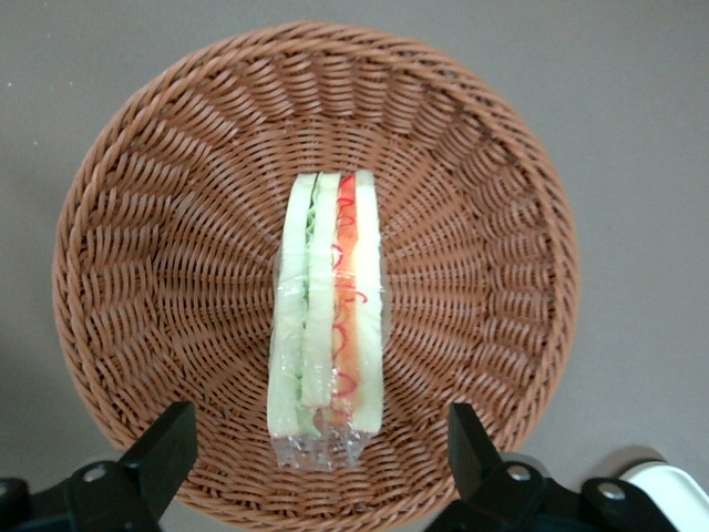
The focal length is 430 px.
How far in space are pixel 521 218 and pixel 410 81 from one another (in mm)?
102

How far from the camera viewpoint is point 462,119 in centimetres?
24.0

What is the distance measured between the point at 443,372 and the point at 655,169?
0.207m

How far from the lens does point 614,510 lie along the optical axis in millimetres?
89

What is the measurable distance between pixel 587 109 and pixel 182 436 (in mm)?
310

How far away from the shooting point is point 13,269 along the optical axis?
278 millimetres

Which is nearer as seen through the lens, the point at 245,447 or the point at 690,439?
the point at 245,447

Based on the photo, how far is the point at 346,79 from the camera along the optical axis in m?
0.242

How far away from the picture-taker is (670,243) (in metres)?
0.308

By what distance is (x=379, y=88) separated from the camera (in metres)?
0.243

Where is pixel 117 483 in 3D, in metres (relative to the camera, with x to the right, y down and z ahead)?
(-0.057, 0.051, 0.102)

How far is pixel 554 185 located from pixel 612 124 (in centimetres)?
10.2

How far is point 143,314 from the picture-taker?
27.1 cm

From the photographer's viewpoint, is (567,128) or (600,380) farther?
(600,380)

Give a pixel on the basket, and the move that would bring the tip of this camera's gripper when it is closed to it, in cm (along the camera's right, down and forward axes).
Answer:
(145,278), offset (-12.2, -4.8, 10.8)

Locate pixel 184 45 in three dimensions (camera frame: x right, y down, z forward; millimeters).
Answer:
(-109, -142, 268)

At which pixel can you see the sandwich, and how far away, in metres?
(329, 319), 0.196 metres

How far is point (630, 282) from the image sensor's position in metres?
0.310

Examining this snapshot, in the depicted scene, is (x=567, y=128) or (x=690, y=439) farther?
(x=690, y=439)
